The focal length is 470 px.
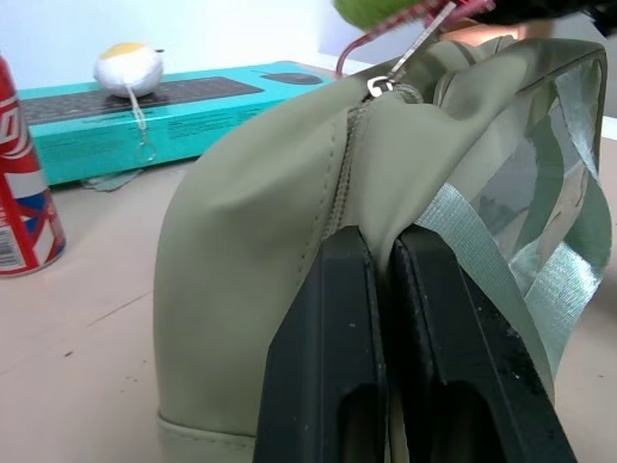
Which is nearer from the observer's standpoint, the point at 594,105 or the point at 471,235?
the point at 471,235

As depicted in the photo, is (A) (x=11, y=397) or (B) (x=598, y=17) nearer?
(B) (x=598, y=17)

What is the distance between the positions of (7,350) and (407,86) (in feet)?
0.860

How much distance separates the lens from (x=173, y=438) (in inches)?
4.90

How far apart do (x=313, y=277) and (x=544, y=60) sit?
0.404ft

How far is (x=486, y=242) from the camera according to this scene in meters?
0.117

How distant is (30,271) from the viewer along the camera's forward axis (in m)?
0.328

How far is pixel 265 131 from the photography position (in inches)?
4.92

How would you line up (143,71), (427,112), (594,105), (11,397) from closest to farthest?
1. (427,112)
2. (594,105)
3. (11,397)
4. (143,71)

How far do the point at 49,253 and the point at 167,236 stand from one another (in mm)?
253

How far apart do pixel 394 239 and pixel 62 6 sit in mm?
636

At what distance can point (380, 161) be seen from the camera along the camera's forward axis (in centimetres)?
10.0

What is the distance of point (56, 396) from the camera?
0.794 ft

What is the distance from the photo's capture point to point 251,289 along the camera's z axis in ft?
0.382

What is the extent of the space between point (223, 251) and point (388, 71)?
0.069 m

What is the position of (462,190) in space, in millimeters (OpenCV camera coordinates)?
(39, -10, 118)

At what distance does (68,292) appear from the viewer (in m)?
0.315

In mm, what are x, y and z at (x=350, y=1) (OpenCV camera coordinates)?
(13, -73, 148)

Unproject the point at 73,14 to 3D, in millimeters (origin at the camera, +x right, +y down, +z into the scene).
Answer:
(-286, -265, 582)

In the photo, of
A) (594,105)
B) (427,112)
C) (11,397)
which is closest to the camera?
(427,112)

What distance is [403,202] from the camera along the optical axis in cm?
9.0

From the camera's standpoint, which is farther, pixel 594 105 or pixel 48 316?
pixel 48 316

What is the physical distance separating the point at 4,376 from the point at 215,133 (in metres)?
0.278
